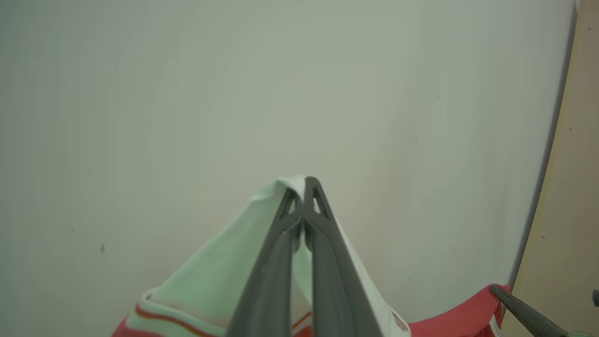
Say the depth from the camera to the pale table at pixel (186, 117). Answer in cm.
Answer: 24.4 centimeters
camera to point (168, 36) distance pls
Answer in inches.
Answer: 8.9 inches
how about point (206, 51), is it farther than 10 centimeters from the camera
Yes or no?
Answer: yes
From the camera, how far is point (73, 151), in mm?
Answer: 193 millimeters
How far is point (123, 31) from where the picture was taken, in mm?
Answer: 205 millimeters
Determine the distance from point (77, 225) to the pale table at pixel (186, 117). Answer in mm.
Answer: 141 millimeters
